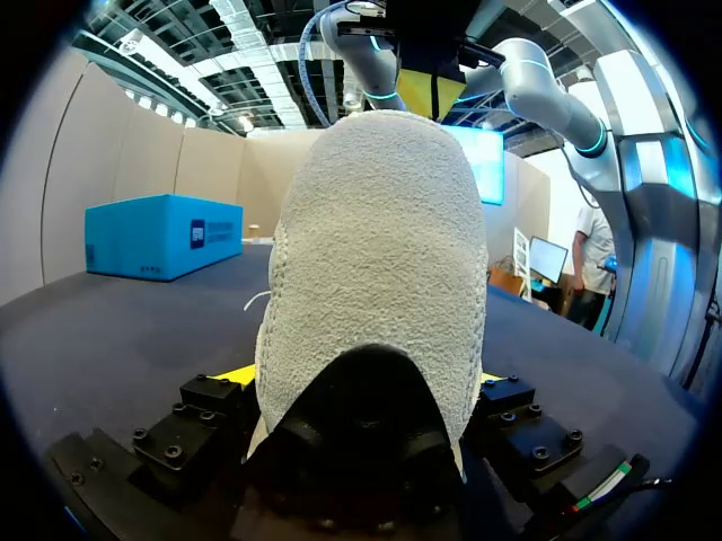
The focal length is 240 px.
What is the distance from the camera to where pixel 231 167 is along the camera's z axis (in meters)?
2.184

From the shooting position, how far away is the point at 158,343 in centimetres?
13.9

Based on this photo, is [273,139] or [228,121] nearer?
[273,139]

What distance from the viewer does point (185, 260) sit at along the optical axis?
345 millimetres

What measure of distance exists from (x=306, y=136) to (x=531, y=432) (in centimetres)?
265.7

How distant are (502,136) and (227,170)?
274.2cm

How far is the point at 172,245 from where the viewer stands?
29.7 centimetres

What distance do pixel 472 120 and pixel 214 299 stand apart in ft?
17.807

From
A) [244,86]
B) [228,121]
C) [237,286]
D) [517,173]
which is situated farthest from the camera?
[228,121]

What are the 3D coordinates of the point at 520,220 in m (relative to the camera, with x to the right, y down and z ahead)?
(1.744, -0.604, 2.104)

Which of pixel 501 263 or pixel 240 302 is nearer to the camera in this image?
pixel 240 302

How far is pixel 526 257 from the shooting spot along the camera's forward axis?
2116 mm

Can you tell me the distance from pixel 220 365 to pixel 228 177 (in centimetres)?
271.7

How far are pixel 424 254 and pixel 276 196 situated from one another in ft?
8.279

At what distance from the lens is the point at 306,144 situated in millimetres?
2166

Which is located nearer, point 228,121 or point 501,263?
point 501,263

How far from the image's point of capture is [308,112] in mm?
4590

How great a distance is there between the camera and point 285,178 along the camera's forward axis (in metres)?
2.241

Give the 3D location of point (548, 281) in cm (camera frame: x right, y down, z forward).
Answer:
(197.1, 5.3, 190.7)

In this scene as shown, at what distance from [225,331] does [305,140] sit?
249.9cm

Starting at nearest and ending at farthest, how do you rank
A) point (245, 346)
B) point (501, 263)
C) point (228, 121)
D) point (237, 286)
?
1. point (245, 346)
2. point (237, 286)
3. point (501, 263)
4. point (228, 121)

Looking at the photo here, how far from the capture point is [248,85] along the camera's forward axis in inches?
133.08

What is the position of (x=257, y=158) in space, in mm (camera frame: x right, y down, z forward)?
(-1118, -1300, 2232)
